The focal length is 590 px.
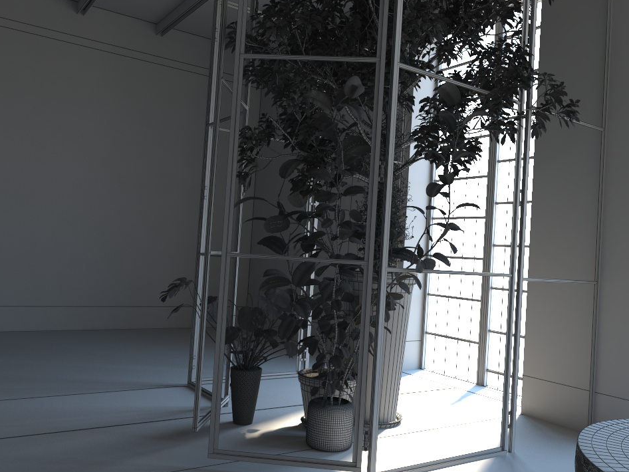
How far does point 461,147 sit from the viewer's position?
389 centimetres

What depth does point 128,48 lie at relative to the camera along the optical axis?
8199 mm

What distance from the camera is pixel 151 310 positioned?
8.41m

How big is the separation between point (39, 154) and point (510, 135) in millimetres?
6187

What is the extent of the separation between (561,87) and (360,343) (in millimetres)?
2194

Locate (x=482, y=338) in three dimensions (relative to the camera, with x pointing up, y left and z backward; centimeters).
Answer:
(-102, -167, -583)

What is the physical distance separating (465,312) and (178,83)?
5291mm

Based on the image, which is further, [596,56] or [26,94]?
[26,94]

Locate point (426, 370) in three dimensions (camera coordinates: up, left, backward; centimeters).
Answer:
(-147, -123, -643)

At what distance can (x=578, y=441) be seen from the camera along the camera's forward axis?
2.82 meters

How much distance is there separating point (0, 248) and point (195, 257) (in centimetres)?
255

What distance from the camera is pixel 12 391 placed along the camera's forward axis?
4.56 metres

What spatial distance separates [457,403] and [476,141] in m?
2.21

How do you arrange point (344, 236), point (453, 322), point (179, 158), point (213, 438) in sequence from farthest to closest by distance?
point (179, 158) > point (453, 322) > point (344, 236) > point (213, 438)

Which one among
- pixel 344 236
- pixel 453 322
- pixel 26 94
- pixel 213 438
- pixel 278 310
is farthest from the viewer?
pixel 26 94

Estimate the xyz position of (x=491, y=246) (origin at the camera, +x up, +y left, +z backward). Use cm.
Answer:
(-10, -176, -582)

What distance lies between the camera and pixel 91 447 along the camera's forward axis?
3.41m

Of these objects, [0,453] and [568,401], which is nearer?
[0,453]

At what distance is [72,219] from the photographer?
7808 mm

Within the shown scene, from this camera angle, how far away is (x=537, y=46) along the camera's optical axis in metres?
5.58

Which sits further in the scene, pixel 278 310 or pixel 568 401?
pixel 568 401

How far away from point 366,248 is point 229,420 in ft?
5.85

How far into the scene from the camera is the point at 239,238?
4433 millimetres
